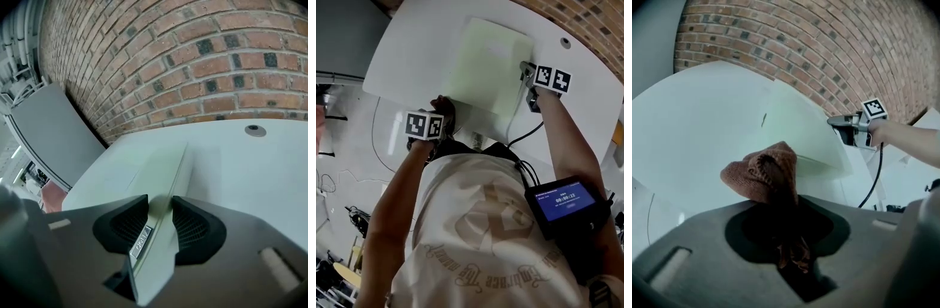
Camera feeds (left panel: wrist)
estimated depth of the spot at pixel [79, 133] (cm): 69.2
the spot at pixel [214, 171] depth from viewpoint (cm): 15.3
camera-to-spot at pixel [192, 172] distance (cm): 17.7
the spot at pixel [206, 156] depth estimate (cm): 18.7
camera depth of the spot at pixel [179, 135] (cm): 29.8
